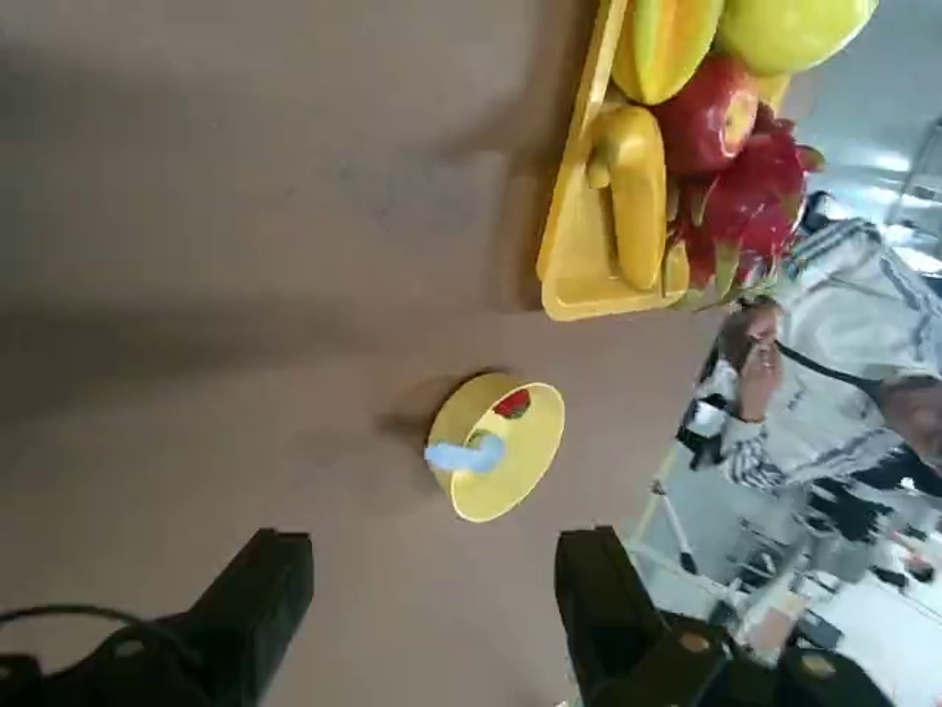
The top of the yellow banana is 6.9 cm above the work surface.
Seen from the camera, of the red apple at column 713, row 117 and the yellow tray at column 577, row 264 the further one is the yellow tray.
